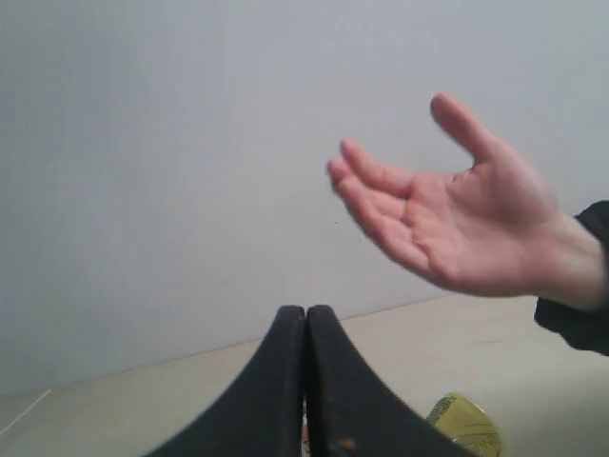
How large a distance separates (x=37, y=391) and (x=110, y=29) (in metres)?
0.81

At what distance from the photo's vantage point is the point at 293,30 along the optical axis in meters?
0.65

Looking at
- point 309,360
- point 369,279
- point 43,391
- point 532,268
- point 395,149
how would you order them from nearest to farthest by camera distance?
point 309,360 < point 532,268 < point 395,149 < point 369,279 < point 43,391

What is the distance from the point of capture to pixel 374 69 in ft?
2.11

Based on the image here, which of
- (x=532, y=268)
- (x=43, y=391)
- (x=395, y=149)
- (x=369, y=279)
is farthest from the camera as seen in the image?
(x=43, y=391)

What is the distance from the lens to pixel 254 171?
0.74m

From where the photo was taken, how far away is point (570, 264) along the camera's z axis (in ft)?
0.85

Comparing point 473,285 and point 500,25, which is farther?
point 500,25

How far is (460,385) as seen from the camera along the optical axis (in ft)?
1.74

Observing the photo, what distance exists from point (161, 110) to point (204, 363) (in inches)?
17.73

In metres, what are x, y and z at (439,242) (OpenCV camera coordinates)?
(0.079, 0.019, 0.274)

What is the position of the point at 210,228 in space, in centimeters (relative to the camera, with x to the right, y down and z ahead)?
(-15.7, 3.1, 80.1)

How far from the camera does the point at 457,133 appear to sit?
28.1cm

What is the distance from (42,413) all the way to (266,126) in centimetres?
72.5

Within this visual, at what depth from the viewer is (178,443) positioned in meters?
0.06

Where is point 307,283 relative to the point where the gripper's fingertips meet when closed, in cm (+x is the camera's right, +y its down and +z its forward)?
(0.9, 9.2, 66.9)

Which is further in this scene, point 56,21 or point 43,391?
point 43,391

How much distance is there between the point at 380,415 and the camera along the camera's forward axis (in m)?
0.07

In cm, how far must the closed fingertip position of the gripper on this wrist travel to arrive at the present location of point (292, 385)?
4.0

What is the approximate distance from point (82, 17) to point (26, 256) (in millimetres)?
482

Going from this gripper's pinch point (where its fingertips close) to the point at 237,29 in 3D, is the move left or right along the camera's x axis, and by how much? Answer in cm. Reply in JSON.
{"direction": "left", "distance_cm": 9.3}

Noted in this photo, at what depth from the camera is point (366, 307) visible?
0.78m

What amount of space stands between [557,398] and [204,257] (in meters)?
0.57

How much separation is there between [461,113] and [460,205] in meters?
0.05

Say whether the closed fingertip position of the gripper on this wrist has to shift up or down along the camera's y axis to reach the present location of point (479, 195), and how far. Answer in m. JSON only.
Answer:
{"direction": "up", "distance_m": 0.040}

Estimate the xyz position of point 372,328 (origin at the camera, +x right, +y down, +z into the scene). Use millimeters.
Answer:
(107, 183, 721)

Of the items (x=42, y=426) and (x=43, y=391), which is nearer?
(x=42, y=426)
